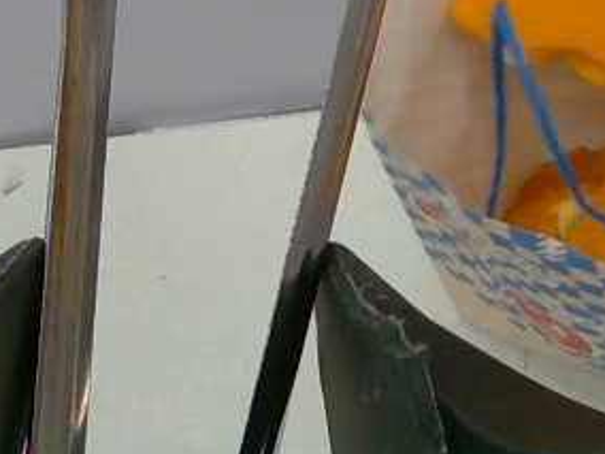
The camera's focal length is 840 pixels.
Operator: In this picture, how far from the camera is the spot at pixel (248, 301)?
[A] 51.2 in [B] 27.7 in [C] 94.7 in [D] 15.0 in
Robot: B
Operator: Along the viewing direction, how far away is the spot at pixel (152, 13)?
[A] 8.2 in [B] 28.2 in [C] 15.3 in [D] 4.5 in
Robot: B
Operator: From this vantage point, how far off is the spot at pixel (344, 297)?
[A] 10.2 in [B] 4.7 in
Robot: B
